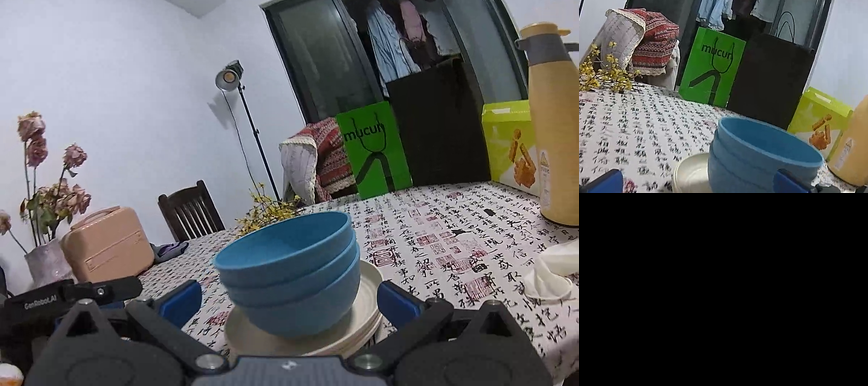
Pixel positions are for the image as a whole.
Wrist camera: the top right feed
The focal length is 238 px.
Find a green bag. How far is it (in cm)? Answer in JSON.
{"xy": [712, 69], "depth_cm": 86.3}
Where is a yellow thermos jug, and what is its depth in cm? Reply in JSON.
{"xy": [862, 136], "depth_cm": 54.2}
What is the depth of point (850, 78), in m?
2.635
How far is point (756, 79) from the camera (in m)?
0.884
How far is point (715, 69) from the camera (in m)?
0.866
